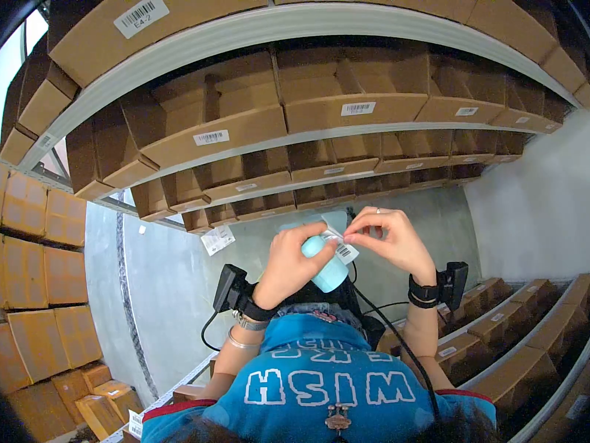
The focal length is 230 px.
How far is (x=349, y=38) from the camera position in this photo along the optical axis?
37.7 centimetres

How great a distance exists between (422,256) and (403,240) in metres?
0.04

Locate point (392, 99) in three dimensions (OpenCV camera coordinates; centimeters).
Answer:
(20.5, -25.5, 39.4)

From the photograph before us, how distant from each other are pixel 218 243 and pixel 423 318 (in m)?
1.40

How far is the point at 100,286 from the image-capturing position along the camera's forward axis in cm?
153.1

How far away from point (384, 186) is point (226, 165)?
920mm

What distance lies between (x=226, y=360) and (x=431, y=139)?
3.240 ft

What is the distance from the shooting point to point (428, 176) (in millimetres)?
1277

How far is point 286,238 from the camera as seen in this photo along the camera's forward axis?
0.953 ft

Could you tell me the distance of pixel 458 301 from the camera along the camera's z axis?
0.846ft

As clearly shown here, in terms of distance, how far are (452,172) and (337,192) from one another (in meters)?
0.85

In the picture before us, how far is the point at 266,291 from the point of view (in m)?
0.29

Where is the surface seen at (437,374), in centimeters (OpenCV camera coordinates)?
(22.1, 24.1, 24.0)

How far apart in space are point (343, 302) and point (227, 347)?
0.970 feet

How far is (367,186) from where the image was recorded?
1.24 metres

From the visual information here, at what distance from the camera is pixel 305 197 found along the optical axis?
1229 mm

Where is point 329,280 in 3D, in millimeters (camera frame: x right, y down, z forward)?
(47, 82, 302)

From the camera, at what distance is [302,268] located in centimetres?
28.4
